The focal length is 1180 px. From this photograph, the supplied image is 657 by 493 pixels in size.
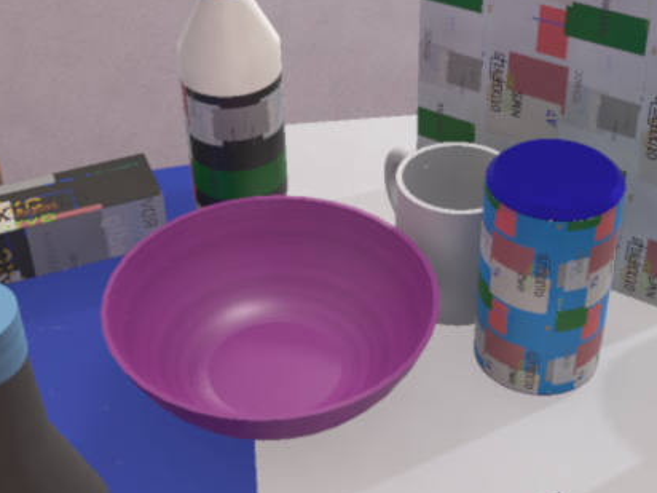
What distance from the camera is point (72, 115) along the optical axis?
116.0 cm

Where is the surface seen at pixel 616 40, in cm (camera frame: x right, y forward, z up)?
(14.4, 59.6, 10.3)

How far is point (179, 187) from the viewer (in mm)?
778

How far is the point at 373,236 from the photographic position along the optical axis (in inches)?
25.79

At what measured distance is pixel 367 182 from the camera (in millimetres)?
776

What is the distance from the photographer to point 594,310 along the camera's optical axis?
0.590 metres

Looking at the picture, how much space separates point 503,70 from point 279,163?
6.01 inches

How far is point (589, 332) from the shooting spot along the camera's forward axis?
0.599 m

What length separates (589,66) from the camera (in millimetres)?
612

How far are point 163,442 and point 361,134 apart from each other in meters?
0.302

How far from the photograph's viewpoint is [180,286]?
65.8cm

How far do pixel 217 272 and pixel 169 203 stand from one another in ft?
0.364

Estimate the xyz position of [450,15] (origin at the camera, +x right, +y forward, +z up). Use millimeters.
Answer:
(67, 644, 127)

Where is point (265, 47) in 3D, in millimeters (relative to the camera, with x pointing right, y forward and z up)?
(-36, 668, 114)

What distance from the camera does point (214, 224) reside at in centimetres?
66.7
